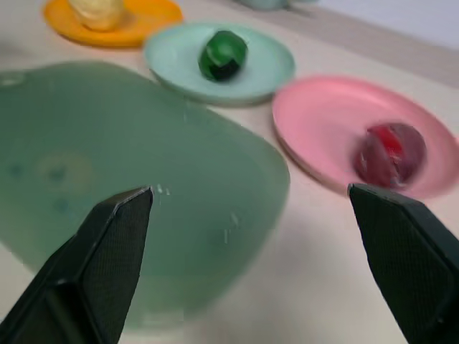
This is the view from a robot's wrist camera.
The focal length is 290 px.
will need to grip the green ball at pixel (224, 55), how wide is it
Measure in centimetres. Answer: 5.0
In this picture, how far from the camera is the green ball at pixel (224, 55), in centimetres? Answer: 32.3
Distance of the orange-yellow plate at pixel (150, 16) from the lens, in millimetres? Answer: 452
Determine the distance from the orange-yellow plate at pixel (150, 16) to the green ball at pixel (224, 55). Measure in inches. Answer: 8.3
